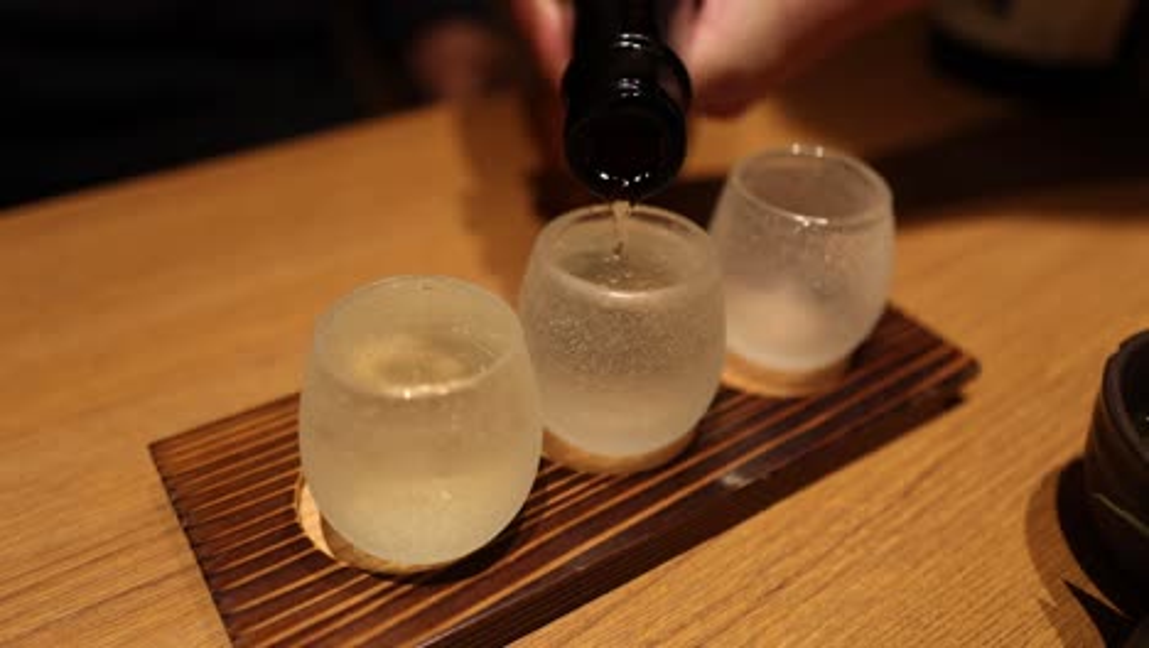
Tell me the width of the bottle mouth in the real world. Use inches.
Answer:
1.2
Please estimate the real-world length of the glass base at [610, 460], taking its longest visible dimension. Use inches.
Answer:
1.6
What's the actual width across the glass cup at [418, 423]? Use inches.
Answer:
2.2
